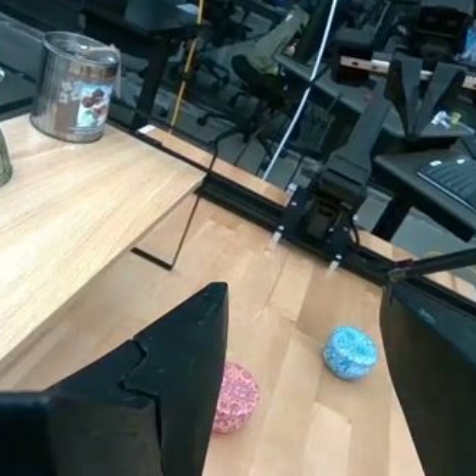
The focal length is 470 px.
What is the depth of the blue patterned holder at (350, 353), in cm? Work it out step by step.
True size ≈ 6.1 cm
Opposite edges: (327, 342), (373, 365)
Size in pixels = √((373 − 327)² + (365 − 342)²) = 51 px
Distance = focal length × true size / size in pixels = 470 × 6.1 / 51 = 56.2 cm
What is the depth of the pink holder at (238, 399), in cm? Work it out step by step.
True size ≈ 5.8 cm
Opposite edges: (232, 430), (244, 370)
Size in pixels = √((244 − 232)² + (430 − 370)²) = 61 px
Distance = focal length × true size / size in pixels = 470 × 5.8 / 61 = 44.7 cm
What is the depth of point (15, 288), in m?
0.307
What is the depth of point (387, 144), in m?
1.191
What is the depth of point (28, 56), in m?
3.172
